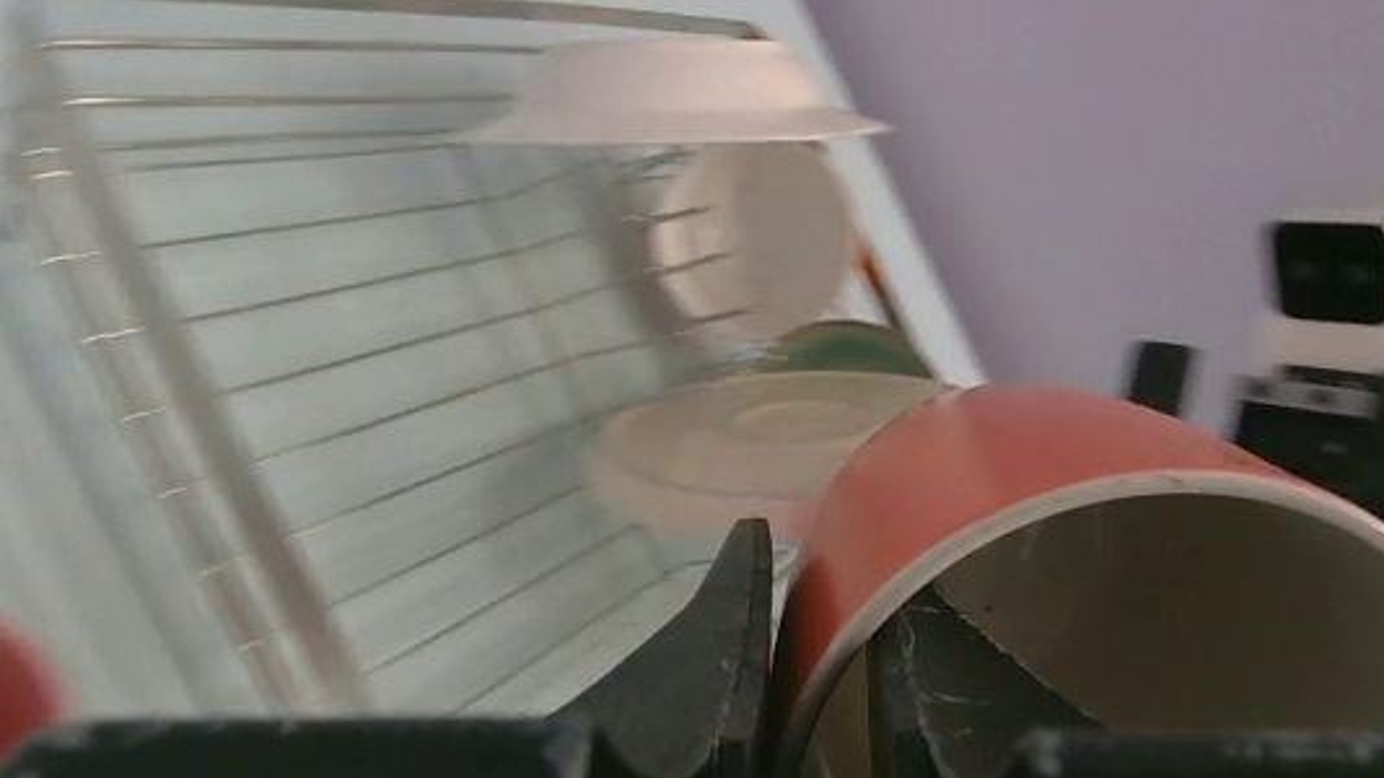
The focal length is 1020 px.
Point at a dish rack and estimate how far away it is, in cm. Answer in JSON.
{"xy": [358, 330], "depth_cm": 45.4}
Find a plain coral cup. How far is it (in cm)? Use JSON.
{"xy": [1188, 589], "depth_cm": 16.5}
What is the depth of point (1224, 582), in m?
0.157
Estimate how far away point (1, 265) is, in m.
0.354
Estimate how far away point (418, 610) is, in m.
0.430
